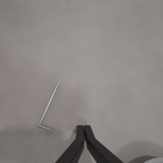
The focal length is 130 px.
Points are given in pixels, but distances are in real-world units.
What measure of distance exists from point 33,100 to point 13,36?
92 mm

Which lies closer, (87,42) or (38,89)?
(38,89)

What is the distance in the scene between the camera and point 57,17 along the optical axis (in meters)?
0.194

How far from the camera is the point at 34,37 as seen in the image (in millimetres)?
178

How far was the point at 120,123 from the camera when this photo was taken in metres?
0.163

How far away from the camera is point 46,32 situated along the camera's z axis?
0.184 meters

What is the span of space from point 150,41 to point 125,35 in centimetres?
4.0

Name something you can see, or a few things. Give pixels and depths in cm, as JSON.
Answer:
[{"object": "hex key", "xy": [46, 110], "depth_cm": 15.0}]

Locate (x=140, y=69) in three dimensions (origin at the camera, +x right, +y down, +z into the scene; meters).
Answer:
(0.082, -0.017, 0.191)

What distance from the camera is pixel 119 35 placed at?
20.3 cm

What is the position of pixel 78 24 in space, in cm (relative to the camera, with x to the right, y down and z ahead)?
(-0.5, -8.4, 19.7)

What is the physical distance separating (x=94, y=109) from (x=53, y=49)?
95 millimetres

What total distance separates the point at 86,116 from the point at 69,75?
0.054m

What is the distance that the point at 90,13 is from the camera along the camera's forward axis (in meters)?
0.207

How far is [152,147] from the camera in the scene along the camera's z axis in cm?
16.1

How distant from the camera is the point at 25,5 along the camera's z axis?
0.191m
